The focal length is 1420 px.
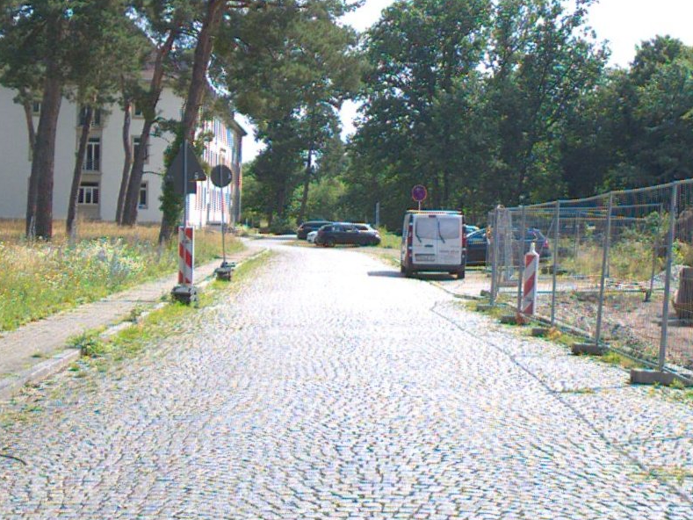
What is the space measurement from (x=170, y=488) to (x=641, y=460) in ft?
10.4

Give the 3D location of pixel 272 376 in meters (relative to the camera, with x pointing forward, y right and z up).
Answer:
(14.15, -0.73, -1.10)

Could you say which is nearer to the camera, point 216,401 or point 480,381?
point 216,401

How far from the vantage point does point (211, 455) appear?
30.2ft

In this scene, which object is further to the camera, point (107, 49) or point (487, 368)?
point (107, 49)

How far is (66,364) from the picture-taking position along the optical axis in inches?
604

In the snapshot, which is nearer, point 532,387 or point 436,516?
point 436,516

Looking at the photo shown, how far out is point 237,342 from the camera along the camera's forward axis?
59.9 ft

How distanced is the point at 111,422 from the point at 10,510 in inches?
132

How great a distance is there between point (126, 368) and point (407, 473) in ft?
22.3

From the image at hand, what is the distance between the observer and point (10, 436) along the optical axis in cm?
1032

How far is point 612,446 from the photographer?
992 cm

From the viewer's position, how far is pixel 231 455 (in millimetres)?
9202

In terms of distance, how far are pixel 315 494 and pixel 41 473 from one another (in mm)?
1801

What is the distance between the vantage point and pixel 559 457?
372 inches

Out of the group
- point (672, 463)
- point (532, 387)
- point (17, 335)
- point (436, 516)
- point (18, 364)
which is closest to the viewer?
point (436, 516)

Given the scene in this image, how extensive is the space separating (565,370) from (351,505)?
8.36 meters

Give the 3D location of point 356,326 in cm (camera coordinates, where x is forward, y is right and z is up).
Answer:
(2182, 14, -97)

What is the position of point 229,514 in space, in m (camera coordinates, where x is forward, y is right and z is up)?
(7.37, -0.60, -1.25)

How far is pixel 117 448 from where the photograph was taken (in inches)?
375

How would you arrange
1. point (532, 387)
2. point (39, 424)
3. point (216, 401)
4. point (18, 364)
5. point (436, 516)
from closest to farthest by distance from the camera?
point (436, 516) → point (39, 424) → point (216, 401) → point (532, 387) → point (18, 364)

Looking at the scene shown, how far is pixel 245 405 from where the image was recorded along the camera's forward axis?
38.8ft

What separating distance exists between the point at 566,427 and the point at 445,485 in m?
2.81
